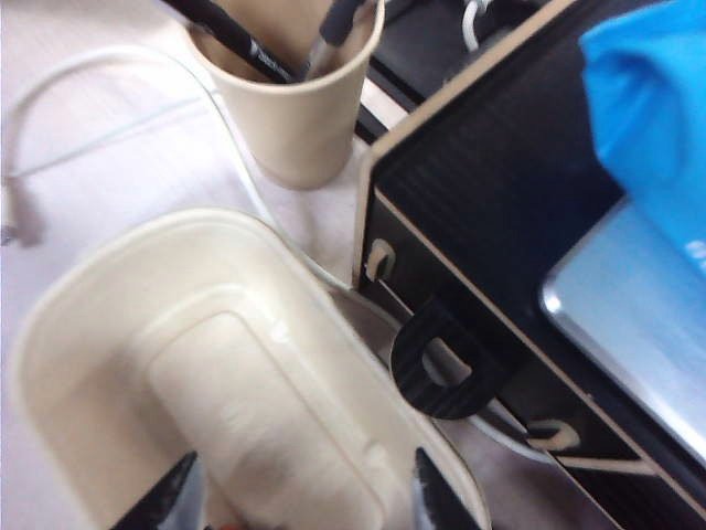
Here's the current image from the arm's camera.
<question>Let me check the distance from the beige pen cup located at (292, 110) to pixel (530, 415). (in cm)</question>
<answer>13.9 centimetres</answer>
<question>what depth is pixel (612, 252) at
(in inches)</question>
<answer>5.1 inches</answer>
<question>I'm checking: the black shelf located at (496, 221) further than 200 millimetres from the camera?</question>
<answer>no</answer>
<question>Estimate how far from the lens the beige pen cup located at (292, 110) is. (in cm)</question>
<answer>19.2 centimetres</answer>
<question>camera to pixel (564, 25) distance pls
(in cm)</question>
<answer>15.5 centimetres</answer>
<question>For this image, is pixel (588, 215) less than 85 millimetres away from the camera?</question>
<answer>no</answer>
